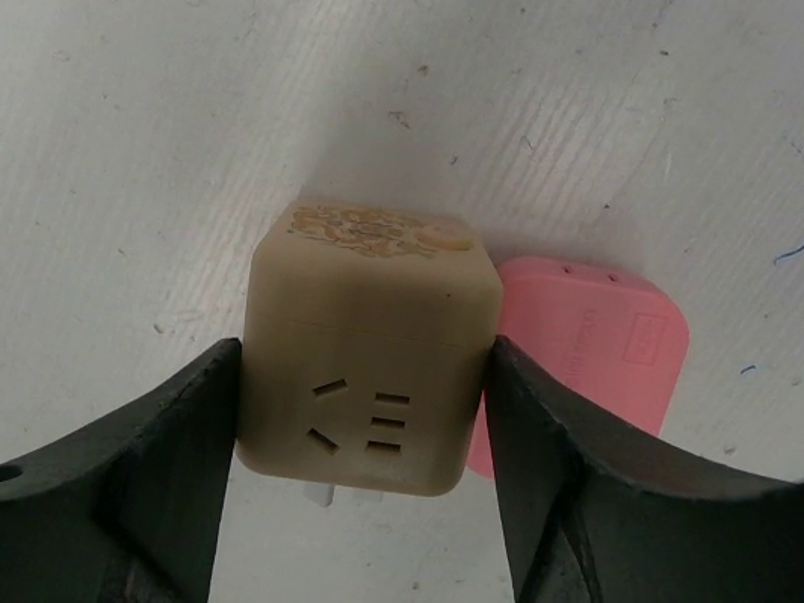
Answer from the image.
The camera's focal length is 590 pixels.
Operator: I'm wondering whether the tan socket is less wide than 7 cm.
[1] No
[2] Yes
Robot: [2]
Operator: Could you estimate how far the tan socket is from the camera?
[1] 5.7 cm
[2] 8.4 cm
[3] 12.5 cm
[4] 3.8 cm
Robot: [3]
